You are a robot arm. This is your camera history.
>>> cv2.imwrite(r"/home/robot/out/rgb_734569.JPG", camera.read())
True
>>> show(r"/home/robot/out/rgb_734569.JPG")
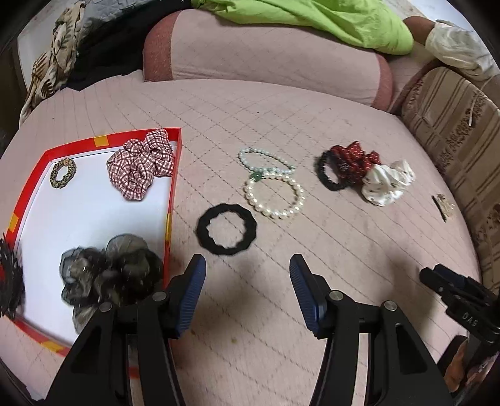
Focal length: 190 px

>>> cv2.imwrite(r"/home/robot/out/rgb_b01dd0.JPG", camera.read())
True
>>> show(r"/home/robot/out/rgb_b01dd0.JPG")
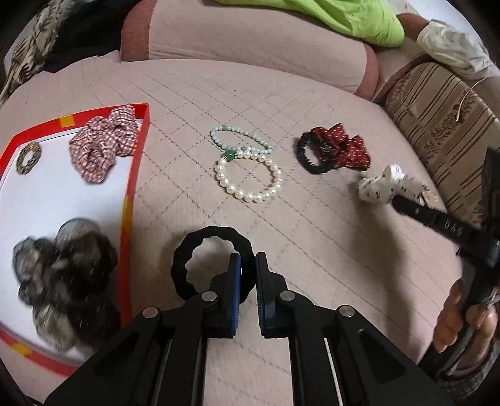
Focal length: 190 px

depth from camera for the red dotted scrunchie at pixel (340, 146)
about 23.4 centimetres
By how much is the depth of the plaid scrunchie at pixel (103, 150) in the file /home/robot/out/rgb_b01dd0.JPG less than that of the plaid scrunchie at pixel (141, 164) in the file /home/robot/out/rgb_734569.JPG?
4.1 centimetres
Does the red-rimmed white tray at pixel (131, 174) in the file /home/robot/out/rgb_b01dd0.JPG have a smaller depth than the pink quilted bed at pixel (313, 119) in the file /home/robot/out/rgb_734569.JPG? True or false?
true
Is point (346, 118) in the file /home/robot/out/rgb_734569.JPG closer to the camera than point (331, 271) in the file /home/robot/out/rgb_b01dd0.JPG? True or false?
false
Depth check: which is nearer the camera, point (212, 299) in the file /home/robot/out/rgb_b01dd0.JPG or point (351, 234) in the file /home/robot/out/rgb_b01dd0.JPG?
point (212, 299) in the file /home/robot/out/rgb_b01dd0.JPG
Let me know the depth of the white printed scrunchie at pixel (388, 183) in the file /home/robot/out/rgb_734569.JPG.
about 19.4 centimetres
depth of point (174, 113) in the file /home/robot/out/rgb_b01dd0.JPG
about 21.7 centimetres
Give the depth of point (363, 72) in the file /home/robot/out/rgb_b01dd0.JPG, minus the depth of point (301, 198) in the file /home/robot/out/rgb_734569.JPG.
19.3 centimetres
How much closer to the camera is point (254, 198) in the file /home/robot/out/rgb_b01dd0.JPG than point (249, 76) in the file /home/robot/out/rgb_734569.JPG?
23.6 centimetres
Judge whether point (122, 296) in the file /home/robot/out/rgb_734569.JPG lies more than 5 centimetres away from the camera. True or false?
true
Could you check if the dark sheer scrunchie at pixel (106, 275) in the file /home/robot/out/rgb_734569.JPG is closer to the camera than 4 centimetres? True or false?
false
